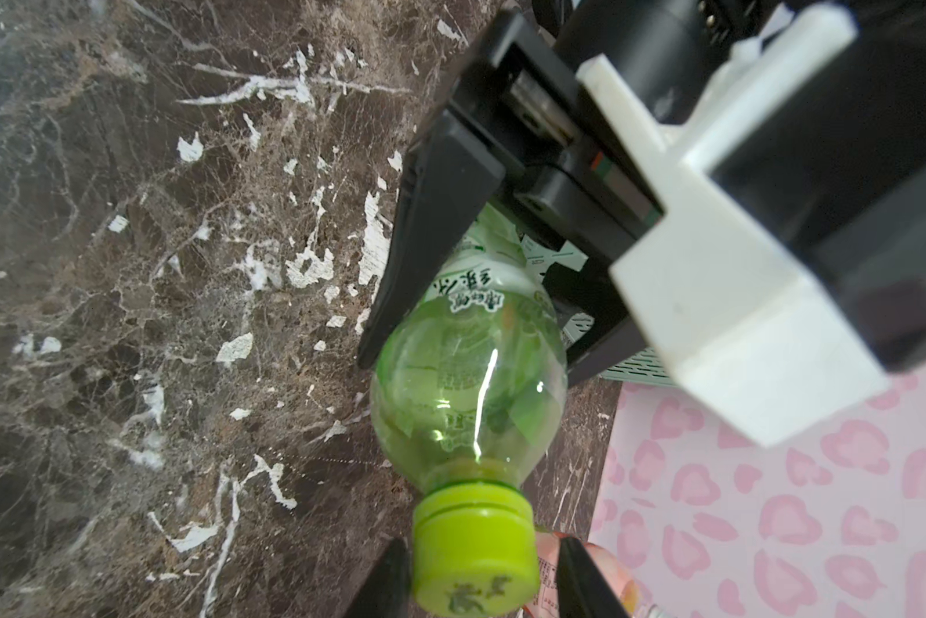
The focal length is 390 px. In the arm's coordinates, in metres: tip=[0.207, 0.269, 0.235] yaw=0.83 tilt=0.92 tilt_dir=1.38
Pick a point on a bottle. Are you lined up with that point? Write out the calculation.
Bottle: pixel (469, 383)
Spot straight below the gripper: (485, 561)
Gap right in the picture ≈ 0.005 m (measured parallel to the ground, though from here the point appears left of the landing spot)
Gap up in the picture ≈ 0.040 m
Picture right, in the arm's axes = (cos(yaw), sin(yaw)) = (cos(0.83), sin(0.83)) = (0.675, 0.738)
Picture up, in the arm's axes = (-sin(yaw), cos(yaw)) = (-0.738, 0.675)
Move = gap right · picture right + gap up · picture up = 0.005 · (0.675, 0.738) + 0.040 · (-0.738, 0.675) = (-0.026, 0.031) m
New position = tip + move = (0.207, 0.269) + (-0.026, 0.031) = (0.181, 0.300) m
Length of the move = √((-0.026)² + 0.031²) = 0.040 m
Lined up (within 0.02 m)? 0.040 ≥ 0.02, so no
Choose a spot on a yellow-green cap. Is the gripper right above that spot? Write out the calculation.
Yellow-green cap: pixel (477, 578)
Spot straight below the gripper: (485, 561)
Gap right in the picture ≈ -0.011 m
Gap up in the picture ≈ 0.005 m (measured parallel to the ground, though from here the point appears below the landing spot)
Picture right, in the arm's axes = (cos(yaw), sin(yaw)) = (cos(0.83), sin(0.83)) = (0.675, 0.738)
Picture up, in the arm's axes = (-sin(yaw), cos(yaw)) = (-0.738, 0.675)
Move = gap right · picture right + gap up · picture up = -0.011 · (0.675, 0.738) + 0.005 · (-0.738, 0.675) = (-0.011, -0.005) m
New position = tip + move = (0.207, 0.269) + (-0.011, -0.005) = (0.196, 0.264) m
Length of the move = √((-0.011)² + (-0.005)²) = 0.012 m
Lined up (within 0.02 m)? 0.012 < 0.02, so yes
